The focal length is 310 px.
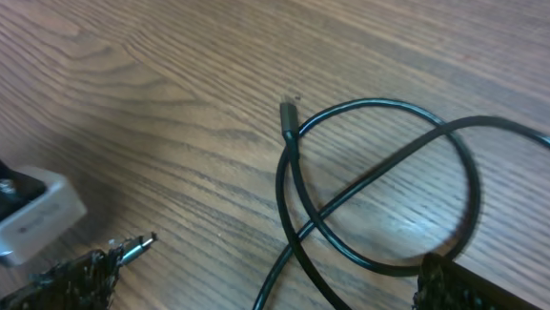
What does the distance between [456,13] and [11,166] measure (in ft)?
1.104

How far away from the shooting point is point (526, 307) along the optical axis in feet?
0.207

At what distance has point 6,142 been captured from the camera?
0.247 m

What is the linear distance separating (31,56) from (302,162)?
254 mm

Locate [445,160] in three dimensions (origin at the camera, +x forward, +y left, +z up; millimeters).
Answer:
(170, -94, -3)

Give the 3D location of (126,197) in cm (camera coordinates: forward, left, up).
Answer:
(21.1, 10.3, -3.0)

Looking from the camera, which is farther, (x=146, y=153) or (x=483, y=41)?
(x=146, y=153)

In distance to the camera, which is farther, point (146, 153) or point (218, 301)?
point (146, 153)

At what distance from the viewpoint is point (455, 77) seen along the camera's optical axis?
0.178 metres

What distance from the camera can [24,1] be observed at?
0.278m

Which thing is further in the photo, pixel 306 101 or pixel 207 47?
pixel 207 47

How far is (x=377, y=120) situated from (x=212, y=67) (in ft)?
0.387

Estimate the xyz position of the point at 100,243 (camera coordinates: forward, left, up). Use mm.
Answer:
(209, 119, -61)

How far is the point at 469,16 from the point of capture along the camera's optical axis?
0.184m

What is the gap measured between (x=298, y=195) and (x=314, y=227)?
20mm

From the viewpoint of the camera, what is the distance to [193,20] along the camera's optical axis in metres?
0.229

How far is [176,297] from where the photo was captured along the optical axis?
189 mm

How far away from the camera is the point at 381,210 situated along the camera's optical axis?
0.173m

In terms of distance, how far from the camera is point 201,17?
0.228 metres

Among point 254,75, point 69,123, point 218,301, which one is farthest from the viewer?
point 69,123

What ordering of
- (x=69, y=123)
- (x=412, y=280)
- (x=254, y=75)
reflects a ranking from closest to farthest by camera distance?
(x=412, y=280), (x=254, y=75), (x=69, y=123)

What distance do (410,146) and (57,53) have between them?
0.283 metres

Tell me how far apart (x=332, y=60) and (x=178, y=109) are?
0.359 ft
